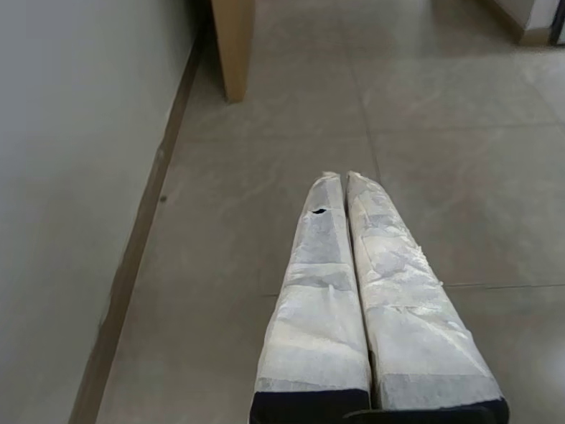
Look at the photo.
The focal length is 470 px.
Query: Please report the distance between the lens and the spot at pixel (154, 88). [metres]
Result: 1.327 metres
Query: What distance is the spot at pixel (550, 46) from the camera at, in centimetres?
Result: 184.4 centimetres
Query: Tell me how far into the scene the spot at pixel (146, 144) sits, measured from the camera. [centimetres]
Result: 123.2 centimetres
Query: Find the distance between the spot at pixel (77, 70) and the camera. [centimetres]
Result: 85.5 centimetres
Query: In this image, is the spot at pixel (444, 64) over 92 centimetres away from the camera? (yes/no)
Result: Yes
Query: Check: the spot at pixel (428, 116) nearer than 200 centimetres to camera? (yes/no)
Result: Yes
